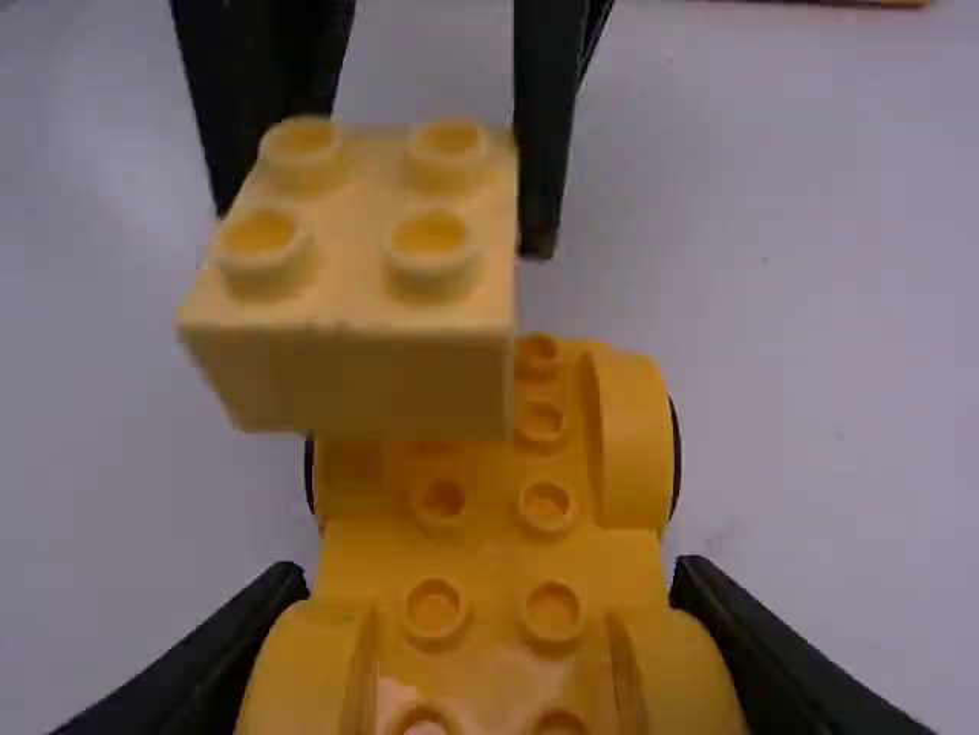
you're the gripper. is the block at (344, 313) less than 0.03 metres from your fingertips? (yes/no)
no
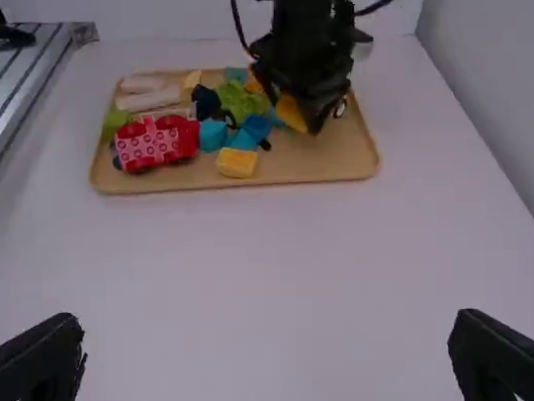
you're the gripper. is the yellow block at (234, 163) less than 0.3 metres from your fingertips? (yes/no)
no
